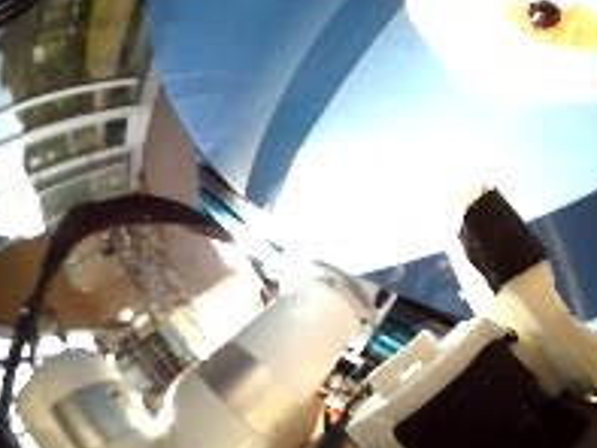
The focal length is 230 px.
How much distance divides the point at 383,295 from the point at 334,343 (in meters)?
0.068

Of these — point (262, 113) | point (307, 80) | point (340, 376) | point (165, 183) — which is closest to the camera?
point (307, 80)

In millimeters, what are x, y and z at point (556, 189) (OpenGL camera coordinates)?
(119, 11, -64)

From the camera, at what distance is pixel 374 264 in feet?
0.531

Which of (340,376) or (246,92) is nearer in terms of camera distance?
(246,92)

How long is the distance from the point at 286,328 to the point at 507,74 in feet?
0.777

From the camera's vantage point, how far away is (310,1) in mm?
102

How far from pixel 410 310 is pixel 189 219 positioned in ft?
0.799

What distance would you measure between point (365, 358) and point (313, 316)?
15.0cm

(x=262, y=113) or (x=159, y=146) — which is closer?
(x=262, y=113)

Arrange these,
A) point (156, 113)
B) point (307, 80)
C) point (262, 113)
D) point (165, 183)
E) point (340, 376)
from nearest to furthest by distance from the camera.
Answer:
point (307, 80), point (262, 113), point (340, 376), point (156, 113), point (165, 183)

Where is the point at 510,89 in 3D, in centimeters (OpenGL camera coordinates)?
(9.0, 5.6, -6.1)

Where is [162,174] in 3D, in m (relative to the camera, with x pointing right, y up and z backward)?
(-1.792, 0.578, -2.792)

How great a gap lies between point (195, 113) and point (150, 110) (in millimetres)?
2914

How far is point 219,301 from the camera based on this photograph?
3.044 meters

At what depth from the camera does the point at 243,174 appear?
21.9cm

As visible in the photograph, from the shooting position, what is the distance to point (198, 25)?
182mm

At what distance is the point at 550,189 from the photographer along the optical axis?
66mm

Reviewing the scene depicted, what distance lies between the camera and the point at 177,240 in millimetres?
3274

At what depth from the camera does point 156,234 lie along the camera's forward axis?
4.245 metres

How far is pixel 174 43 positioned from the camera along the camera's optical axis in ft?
0.747

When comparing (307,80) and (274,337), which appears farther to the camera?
(274,337)
